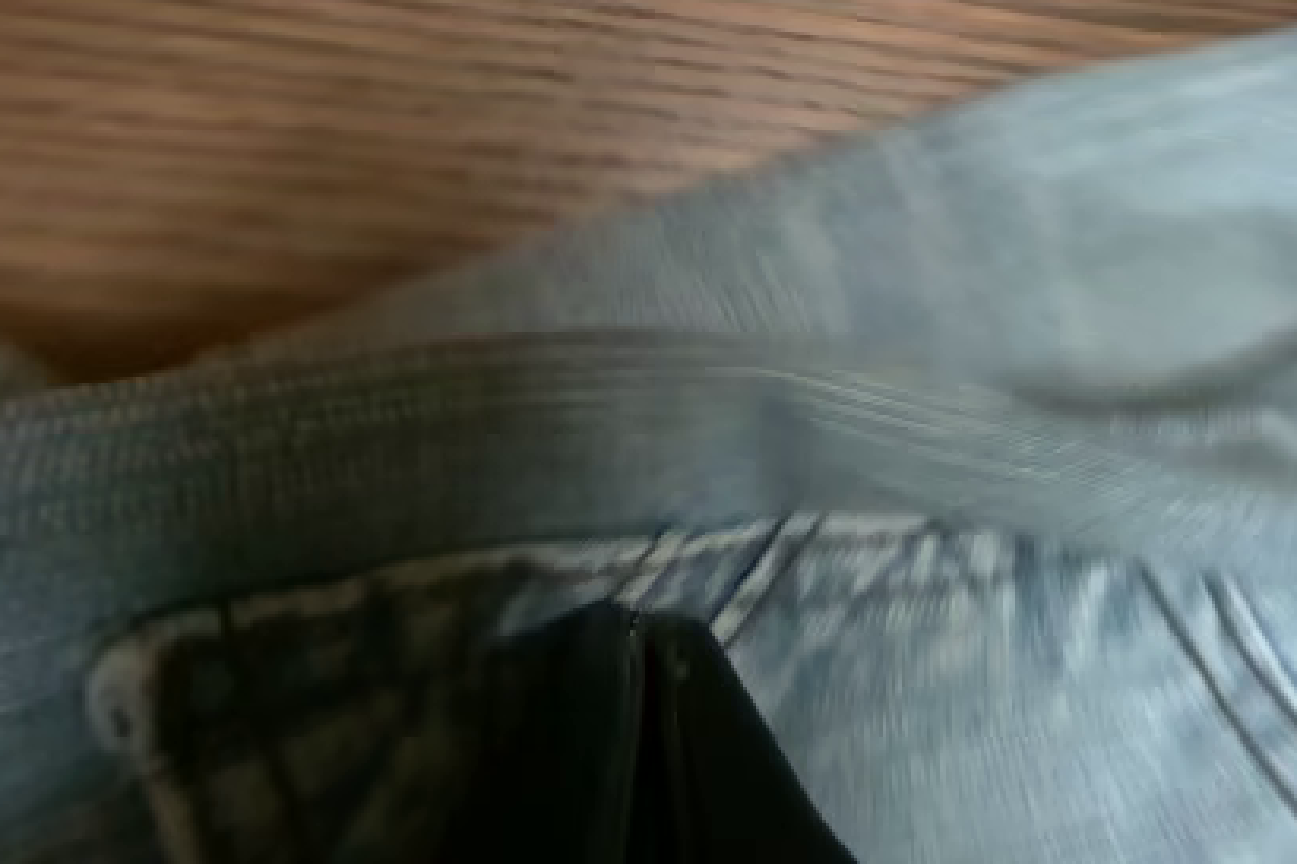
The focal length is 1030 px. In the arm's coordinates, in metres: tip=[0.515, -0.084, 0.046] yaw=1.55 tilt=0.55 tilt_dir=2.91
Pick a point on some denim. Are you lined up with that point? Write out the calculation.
Denim: pixel (1102, 406)
Spot straight below the gripper: (609, 568)
Gap right in the picture ≈ 0.073 m
Gap up in the picture ≈ 0.023 m
Picture right, in the arm's axes = (cos(yaw), sin(yaw)) = (cos(1.55), sin(1.55)) = (0.021, 1.000)
Picture up, in the arm's axes = (-sin(yaw), cos(yaw)) = (-1.000, 0.021)
Move = gap right × picture right + gap up × picture up = 0.073 × (0.021, 1.000) + 0.023 × (-1.000, 0.021) = (-0.021, 0.073) m
Target = tip + move = (0.515, -0.084) + (-0.021, 0.073) = (0.494, -0.011) m
Distance to move = √((-0.021)² + 0.073²) = 0.076 m
Lined up (within 0.02 m)? 0.076 ≥ 0.02, so no
